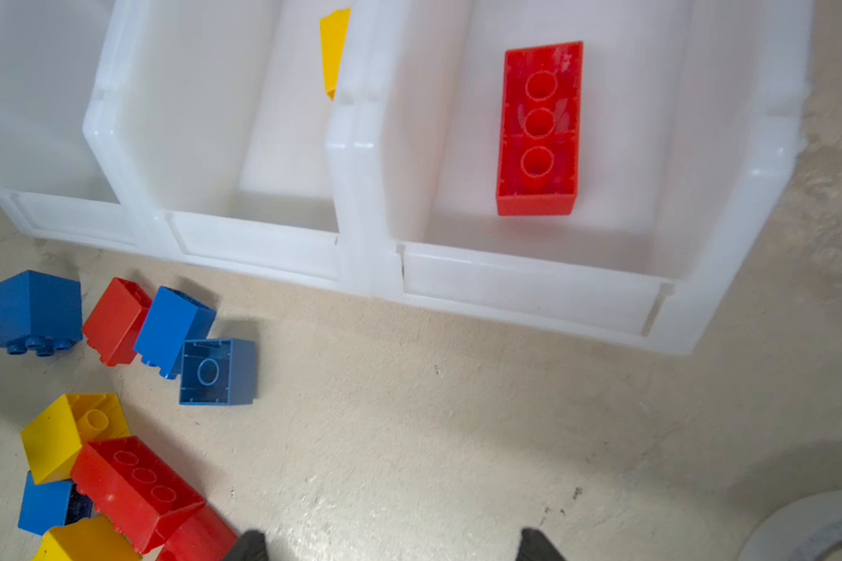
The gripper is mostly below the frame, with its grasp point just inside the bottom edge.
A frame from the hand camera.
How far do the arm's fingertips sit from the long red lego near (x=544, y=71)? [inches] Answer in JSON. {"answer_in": 7.3}
